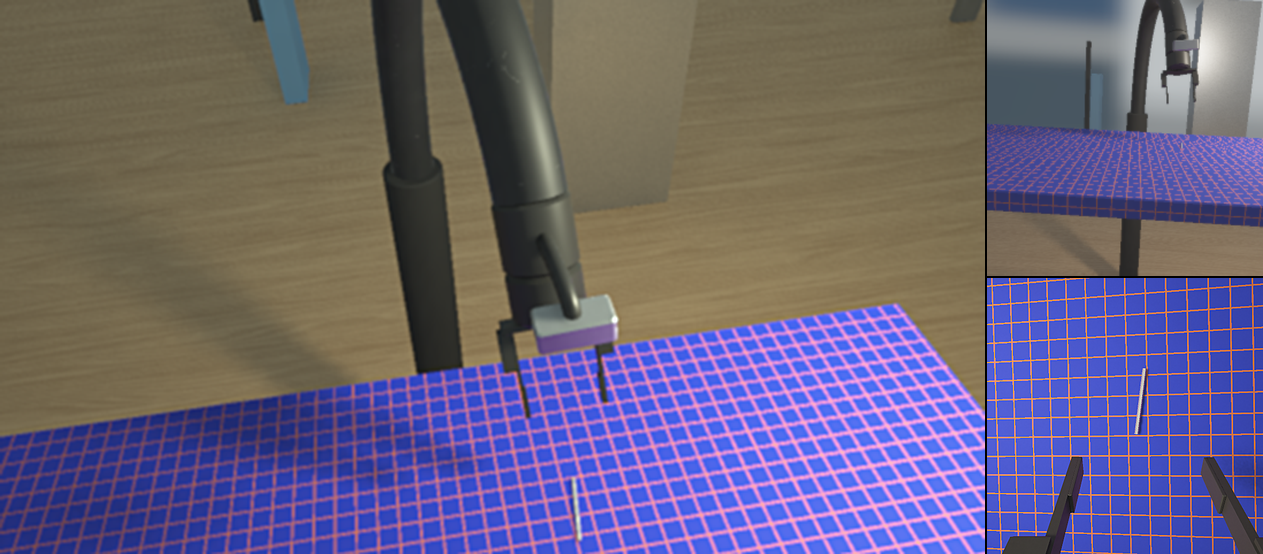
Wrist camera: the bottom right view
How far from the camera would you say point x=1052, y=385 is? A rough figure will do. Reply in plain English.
It's roughly 9 in from the lens.
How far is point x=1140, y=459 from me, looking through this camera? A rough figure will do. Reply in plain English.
About 9 in from the camera.
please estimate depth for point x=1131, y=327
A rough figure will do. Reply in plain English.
Somewhere near 9 in.
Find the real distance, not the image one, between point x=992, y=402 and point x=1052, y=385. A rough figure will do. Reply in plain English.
My estimate is 3 in.
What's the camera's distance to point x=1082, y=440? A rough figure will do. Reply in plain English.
Point x=1082, y=440 sits about 9 in away.
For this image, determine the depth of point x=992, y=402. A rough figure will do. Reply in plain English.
It's 10 in away.
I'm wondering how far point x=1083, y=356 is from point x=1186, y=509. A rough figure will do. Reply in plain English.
Approximately 7 in.
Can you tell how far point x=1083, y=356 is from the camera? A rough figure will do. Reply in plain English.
I'd estimate 9 in.
